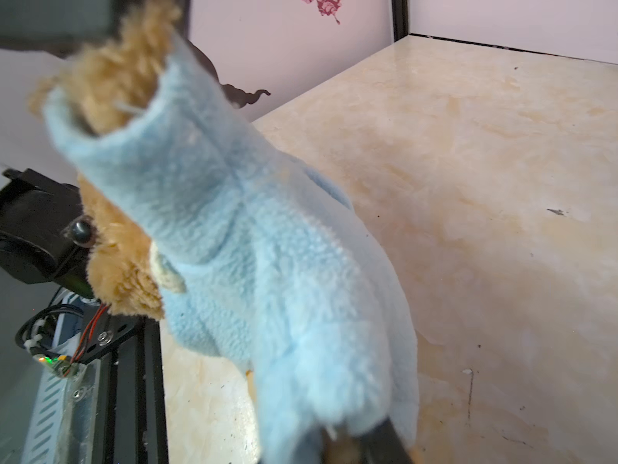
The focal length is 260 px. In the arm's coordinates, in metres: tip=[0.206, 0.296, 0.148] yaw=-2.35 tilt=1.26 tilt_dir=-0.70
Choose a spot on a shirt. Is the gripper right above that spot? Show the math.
Shirt: pixel (253, 261)
Spot straight below the gripper: (330, 368)
Offset right in the image ~ -0.004 m
Offset up in the image ~ 0.005 m
Image right, in the arm's axes = (cos(yaw), sin(yaw)) = (cos(-2.35), sin(-2.35)) = (-0.703, -0.711)
Image up, in the arm's axes = (-sin(yaw), cos(yaw)) = (0.711, -0.703)
Move = offset right * image right + offset up * image up = -0.004 * (-0.703, -0.711) + 0.005 * (0.711, -0.703) = (0.006, -0.001) m
Goal = tip + move = (0.206, 0.296) + (0.006, -0.001) = (0.212, 0.295) m
Length of the move = sqrt(0.006**2 + (-0.001)**2) = 0.006 m
Lined up (within 0.02 m)? 0.006 < 0.02, so yes
